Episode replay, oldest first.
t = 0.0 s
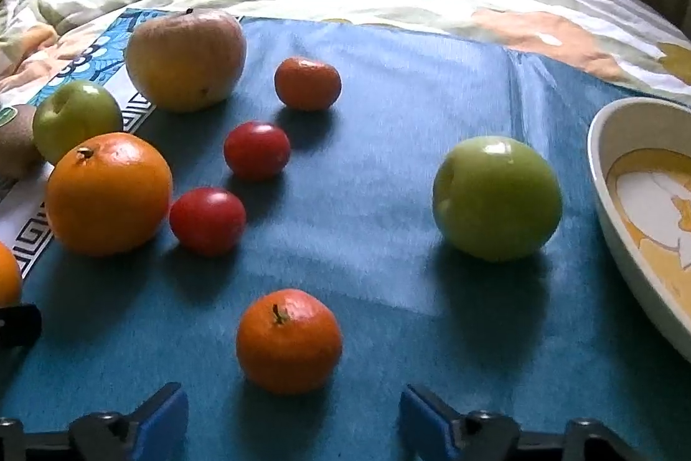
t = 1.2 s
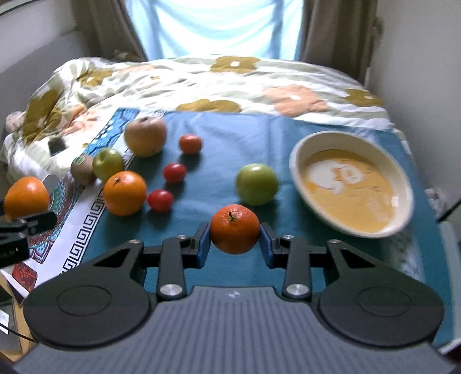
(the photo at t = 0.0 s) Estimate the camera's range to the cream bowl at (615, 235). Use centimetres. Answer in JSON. {"estimate_cm": 16}
